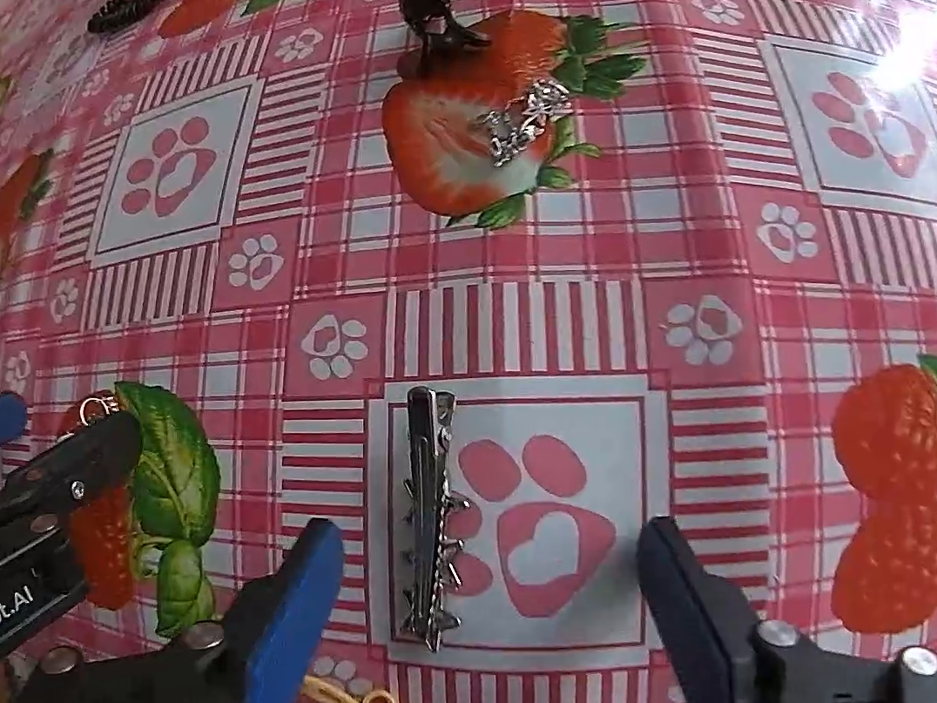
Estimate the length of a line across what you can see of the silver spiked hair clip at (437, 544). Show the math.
Actual size ≈ 6.6 cm
Opposite edges: (434, 652), (442, 391)
Size in the image = √((442 − 434)² + (652 − 391)²) = 261 px
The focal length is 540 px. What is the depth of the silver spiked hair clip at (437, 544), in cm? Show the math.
Distance from the camera = focal length × actual size ÷ size in the image = 540 × 6.6 ÷ 261 = 13.7 cm
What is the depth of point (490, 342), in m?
0.136
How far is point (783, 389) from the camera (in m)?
0.124
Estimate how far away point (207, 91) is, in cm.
16.9
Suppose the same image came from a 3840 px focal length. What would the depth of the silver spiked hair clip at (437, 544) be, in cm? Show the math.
Distance from the camera = focal length × actual size ÷ size in the image = 3840 × 6.6 ÷ 261 = 97.1 cm
